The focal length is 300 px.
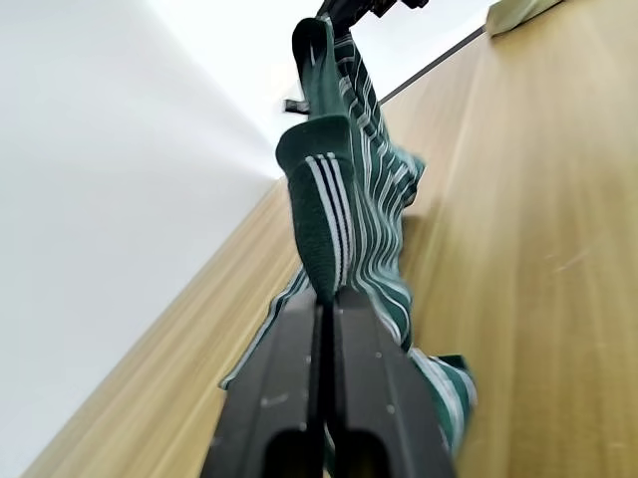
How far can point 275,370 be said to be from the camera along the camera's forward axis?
0.207ft

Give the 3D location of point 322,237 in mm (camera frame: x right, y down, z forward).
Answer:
(-1, -7, 91)

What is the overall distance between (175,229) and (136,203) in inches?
3.90

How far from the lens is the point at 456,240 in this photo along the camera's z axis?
29.6cm

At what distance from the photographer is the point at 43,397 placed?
532 mm

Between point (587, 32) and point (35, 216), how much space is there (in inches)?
38.10

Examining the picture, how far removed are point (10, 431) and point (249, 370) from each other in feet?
2.303

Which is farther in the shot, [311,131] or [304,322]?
[311,131]

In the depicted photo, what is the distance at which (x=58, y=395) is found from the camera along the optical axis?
1.798 ft

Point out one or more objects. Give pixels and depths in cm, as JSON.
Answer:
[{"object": "striped hem", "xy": [324, 215], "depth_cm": 9.2}]

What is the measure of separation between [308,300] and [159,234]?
0.742m

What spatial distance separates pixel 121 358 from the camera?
626 millimetres

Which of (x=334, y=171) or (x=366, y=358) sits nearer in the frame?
(x=366, y=358)

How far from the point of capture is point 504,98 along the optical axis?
0.430 meters

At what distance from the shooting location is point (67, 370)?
1.846 ft

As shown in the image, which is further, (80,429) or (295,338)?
(80,429)

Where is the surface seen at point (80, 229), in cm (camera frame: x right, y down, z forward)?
(-50.3, -6.3, 62.3)

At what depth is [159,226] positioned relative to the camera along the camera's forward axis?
0.718m
